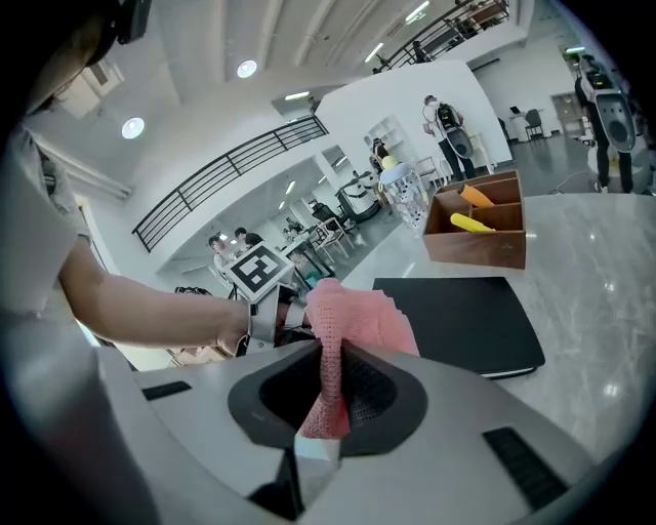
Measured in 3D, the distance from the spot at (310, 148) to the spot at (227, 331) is 4940 millimeters.
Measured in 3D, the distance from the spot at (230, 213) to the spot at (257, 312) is 4417 millimeters.
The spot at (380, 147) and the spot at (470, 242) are 3536 millimeters apart.
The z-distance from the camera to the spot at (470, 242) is 213 millimeters.
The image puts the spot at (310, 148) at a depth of 3763 millimeters.
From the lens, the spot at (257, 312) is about 146 millimeters away.
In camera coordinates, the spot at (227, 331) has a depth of 150 millimeters.
